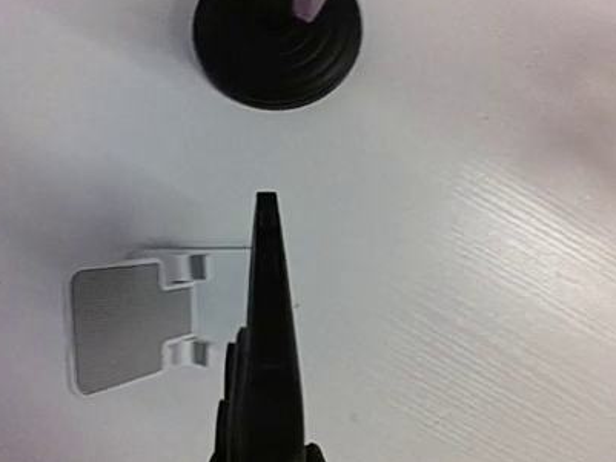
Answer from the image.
What distance is the spot at pixel [300, 48] from the camera at? Give it in inches.
Answer: 12.5 inches
How far does the spot at pixel [351, 269] lie from the point of view of this shot? Give it in inches.
Answer: 13.2 inches
What's the distance between the spot at pixel [215, 172] and the spot at pixel [351, 269]? Give it in inches.
Answer: 4.2 inches
